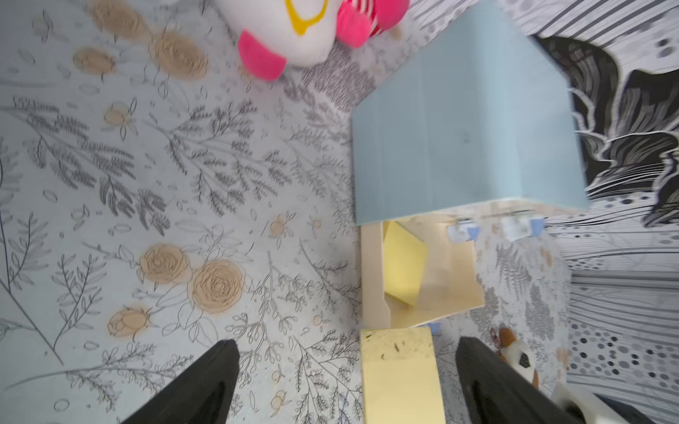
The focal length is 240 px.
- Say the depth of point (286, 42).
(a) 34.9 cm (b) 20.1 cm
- (b) 20.1 cm
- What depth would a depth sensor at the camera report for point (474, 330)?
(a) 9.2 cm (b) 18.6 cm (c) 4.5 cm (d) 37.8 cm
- (d) 37.8 cm
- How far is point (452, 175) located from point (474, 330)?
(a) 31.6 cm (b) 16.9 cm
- (a) 31.6 cm
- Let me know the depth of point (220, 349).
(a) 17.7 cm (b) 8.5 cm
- (b) 8.5 cm
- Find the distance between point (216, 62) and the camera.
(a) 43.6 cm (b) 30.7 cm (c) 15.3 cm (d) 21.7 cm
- (d) 21.7 cm
